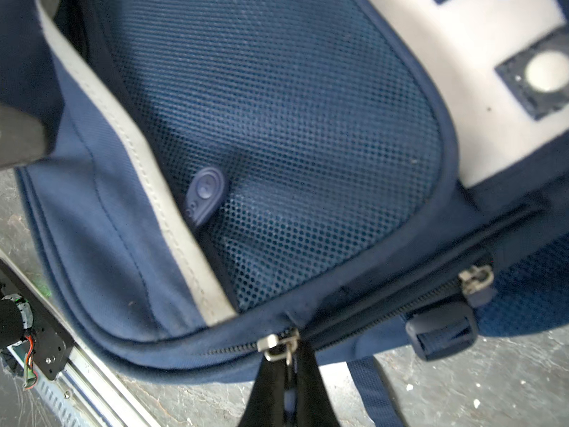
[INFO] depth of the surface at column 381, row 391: 8.5 inches.
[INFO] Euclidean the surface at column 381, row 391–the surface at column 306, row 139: 9.2 inches.
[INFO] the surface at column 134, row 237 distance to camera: 3.5 inches.
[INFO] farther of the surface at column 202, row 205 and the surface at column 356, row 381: The surface at column 356, row 381.
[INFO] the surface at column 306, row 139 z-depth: 3.2 inches.
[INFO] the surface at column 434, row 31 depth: 3.3 inches.
